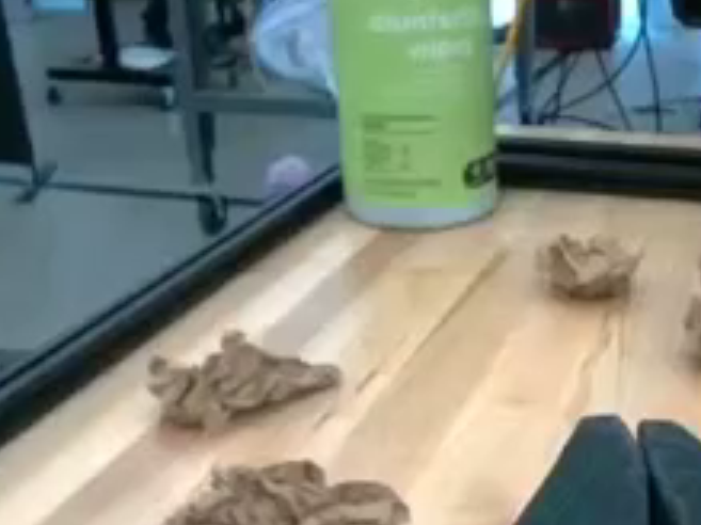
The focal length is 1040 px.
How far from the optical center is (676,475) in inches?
3.35

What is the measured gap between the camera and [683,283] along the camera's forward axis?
0.578 m

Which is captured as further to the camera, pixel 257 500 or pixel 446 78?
pixel 446 78

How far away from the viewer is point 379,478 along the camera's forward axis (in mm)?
421

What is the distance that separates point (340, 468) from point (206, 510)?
0.252ft

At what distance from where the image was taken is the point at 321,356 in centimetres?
52.8

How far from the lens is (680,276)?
23.15 inches

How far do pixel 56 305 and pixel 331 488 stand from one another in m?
2.268

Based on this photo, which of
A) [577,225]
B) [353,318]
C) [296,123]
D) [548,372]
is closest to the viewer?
[548,372]

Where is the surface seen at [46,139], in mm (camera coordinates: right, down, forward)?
(-1012, -418, 3821)

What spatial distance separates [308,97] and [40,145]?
1328mm

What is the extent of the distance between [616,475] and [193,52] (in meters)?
2.899

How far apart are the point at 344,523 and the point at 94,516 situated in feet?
0.347

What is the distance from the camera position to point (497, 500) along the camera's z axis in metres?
0.398

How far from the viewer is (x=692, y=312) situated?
1.675ft

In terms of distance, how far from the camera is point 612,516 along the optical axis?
3.05 inches

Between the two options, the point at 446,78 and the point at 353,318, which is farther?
the point at 446,78

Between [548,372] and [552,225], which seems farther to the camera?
[552,225]

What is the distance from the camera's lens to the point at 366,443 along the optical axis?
448 mm

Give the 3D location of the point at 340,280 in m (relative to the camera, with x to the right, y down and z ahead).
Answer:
(-0.003, 0.011, 0.621)

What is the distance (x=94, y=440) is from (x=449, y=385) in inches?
6.17

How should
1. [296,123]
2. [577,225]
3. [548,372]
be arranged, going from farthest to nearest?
[296,123] > [577,225] > [548,372]

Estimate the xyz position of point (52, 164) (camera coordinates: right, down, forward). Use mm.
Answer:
(-918, -306, 3534)
